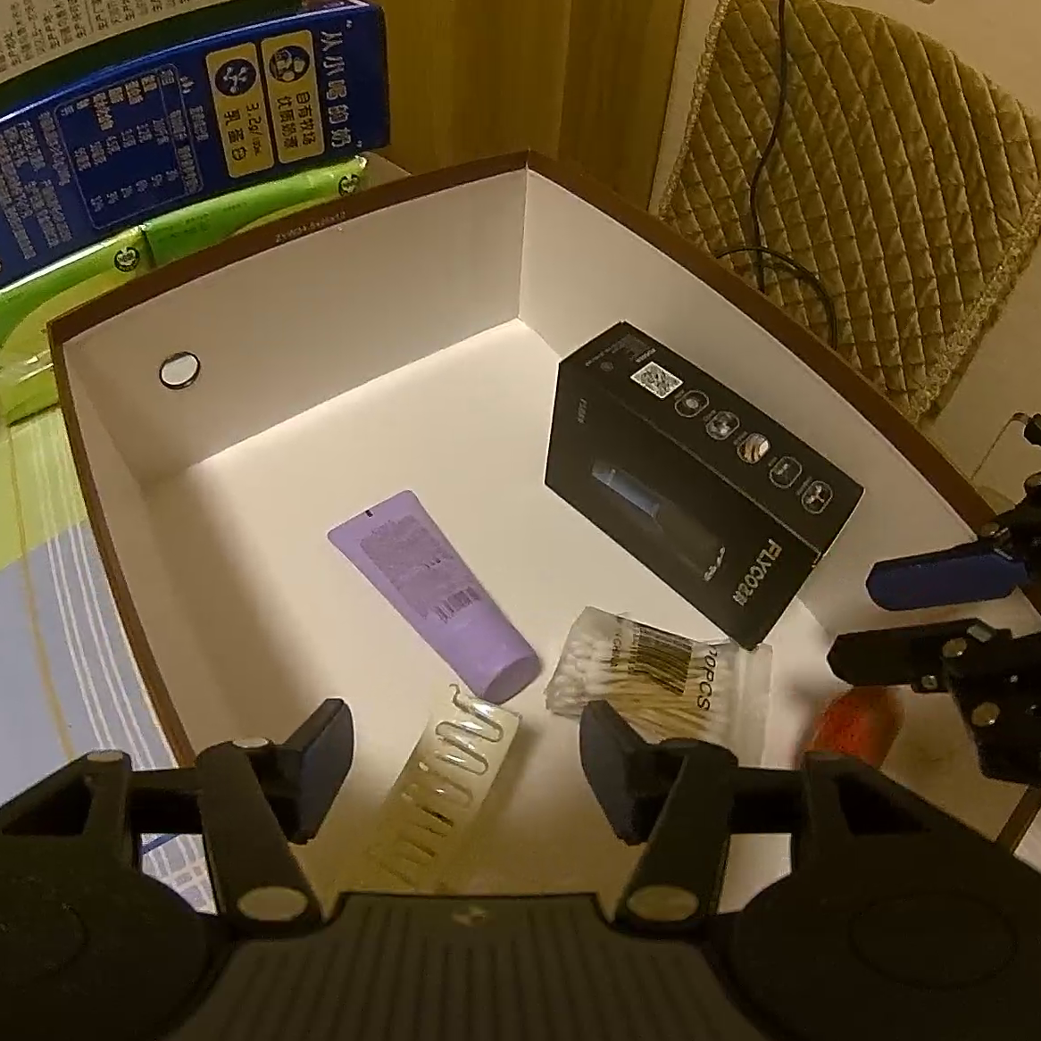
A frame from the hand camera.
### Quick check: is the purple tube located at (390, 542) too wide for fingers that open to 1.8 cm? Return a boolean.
True

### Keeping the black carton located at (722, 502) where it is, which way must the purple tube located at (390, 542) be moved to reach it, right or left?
Right

